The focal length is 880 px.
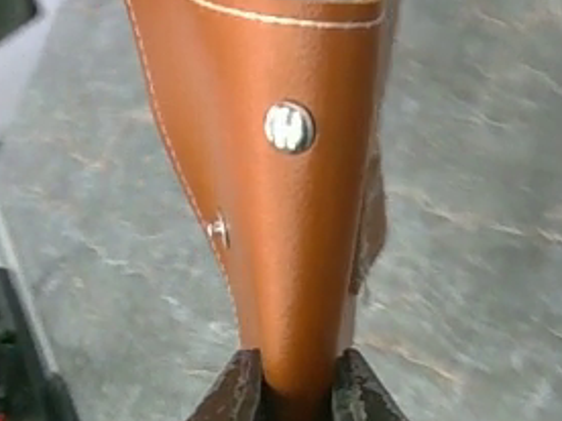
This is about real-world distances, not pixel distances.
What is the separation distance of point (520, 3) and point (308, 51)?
7.72 inches

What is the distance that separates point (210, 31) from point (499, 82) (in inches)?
7.26

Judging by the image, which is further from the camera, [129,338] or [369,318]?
[129,338]

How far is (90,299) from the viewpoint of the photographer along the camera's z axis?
49.7 centimetres

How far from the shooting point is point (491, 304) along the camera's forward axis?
0.846 feet

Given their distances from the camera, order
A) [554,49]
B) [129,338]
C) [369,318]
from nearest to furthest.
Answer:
[554,49] < [369,318] < [129,338]

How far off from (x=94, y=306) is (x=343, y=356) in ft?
1.239

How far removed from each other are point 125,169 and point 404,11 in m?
0.226

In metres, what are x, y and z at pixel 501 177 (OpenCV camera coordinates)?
(0.068, -0.010, 0.269)

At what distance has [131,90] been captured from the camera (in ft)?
1.731

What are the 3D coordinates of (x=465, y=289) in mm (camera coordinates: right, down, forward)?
(57, 25, 268)

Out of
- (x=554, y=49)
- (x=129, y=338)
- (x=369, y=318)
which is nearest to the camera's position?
(x=554, y=49)

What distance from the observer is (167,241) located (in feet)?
1.438

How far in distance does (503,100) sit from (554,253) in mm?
57

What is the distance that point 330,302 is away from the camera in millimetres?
122

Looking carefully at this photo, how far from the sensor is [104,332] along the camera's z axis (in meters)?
0.470

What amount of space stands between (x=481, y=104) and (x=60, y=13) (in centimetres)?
47.4

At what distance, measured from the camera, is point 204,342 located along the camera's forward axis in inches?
15.12

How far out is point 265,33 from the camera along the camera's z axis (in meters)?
0.109

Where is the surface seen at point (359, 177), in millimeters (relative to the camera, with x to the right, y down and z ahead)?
(10, -4, 116)

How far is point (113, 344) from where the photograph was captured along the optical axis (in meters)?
0.460
